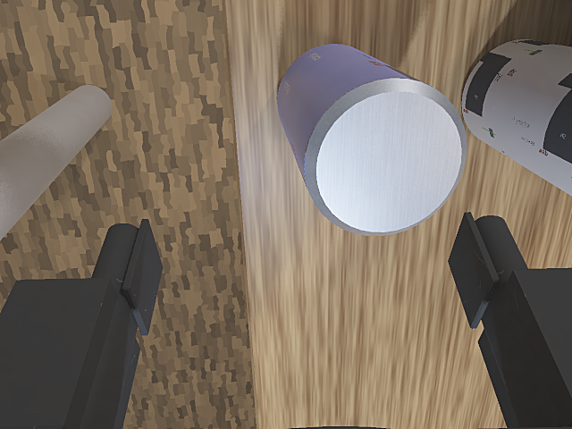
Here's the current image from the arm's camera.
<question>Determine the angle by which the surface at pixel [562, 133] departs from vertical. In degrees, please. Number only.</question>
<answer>0</answer>
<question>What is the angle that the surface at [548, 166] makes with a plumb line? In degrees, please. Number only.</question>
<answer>0</answer>
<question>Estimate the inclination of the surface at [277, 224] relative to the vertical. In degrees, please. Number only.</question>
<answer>90</answer>
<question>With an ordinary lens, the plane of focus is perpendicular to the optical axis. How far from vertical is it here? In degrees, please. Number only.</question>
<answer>64</answer>
